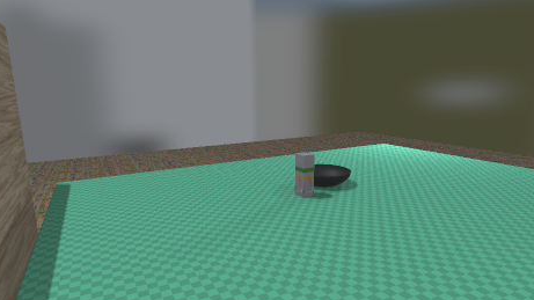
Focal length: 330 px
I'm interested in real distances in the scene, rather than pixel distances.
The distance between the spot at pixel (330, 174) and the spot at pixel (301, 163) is 14.4 cm.
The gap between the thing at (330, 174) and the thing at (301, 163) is 1.8 cm.
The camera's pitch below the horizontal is 10°.
